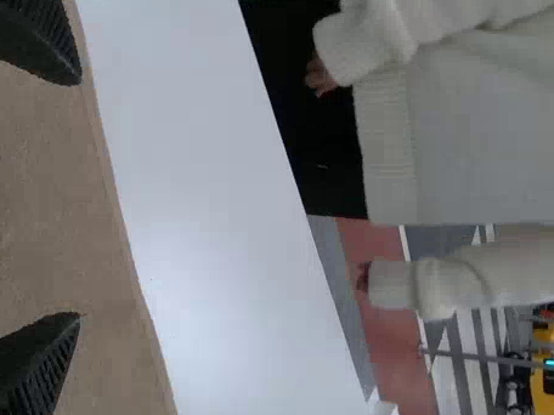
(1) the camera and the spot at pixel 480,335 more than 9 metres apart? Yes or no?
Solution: No.
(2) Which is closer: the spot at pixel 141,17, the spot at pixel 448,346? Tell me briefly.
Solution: The spot at pixel 141,17 is nearer the lens.
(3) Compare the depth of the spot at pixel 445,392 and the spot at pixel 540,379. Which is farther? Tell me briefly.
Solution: The spot at pixel 540,379 is the farther one.
